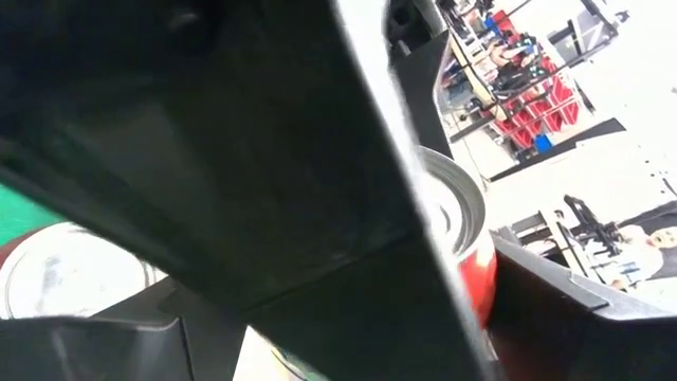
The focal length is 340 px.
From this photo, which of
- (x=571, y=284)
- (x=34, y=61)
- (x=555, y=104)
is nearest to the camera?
(x=34, y=61)

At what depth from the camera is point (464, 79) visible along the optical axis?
292.1cm

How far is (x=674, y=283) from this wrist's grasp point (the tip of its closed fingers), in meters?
3.180

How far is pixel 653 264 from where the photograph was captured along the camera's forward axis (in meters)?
2.337

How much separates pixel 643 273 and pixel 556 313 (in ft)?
10.185

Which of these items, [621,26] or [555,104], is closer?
[621,26]

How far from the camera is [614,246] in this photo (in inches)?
95.20

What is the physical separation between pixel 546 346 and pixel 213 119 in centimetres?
7.8

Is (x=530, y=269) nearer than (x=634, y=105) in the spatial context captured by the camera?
Yes

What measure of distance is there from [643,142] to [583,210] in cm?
119.0

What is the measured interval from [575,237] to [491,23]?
2.002 metres

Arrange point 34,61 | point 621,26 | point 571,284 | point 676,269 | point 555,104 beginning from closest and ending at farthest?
point 34,61 < point 571,284 < point 676,269 < point 621,26 < point 555,104

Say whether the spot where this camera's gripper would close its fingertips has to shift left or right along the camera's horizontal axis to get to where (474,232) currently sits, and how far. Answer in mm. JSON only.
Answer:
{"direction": "right", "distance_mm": 20}

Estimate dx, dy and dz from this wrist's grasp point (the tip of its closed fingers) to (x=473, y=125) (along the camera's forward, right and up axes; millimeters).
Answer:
(3204, 1302, 623)

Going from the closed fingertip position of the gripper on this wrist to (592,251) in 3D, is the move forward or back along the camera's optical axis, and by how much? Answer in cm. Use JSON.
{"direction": "forward", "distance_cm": 231.8}

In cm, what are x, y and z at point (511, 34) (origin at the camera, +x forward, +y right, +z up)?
(312.5, 159.6, 140.8)

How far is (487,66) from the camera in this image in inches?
115.76

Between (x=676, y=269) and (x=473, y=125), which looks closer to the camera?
(x=676, y=269)

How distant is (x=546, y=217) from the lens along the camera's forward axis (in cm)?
246.2

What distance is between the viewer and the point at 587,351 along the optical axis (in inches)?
2.43

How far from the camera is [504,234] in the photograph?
8.387ft

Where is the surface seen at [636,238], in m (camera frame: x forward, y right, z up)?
(2.414, 2.124, -0.360)

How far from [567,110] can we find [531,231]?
176.3cm

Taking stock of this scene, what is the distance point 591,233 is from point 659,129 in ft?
4.916

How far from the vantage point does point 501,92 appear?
289.6cm

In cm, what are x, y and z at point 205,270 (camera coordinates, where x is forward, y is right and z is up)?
(6.4, -2.5, -1.5)

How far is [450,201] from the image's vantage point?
8.4 cm
